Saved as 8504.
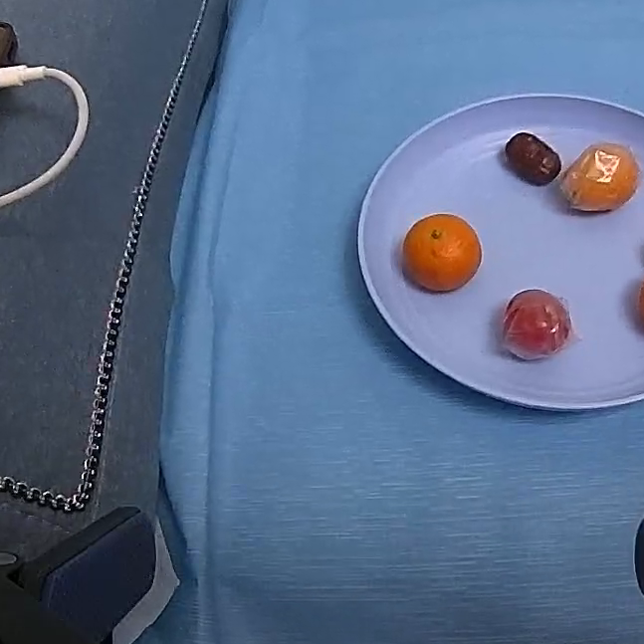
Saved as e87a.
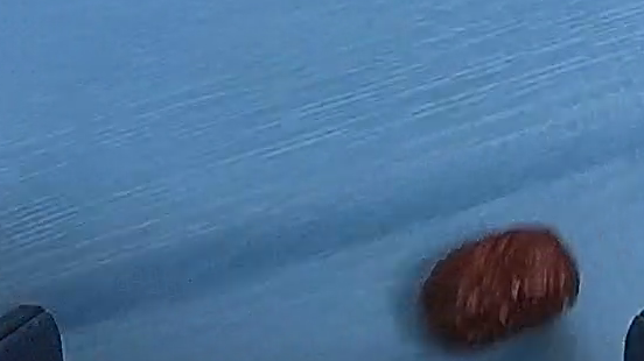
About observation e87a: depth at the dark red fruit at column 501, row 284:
16.4 centimeters
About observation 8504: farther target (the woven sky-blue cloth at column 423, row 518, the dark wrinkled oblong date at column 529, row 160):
The dark wrinkled oblong date
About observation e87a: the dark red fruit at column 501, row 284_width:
2.2 centimeters
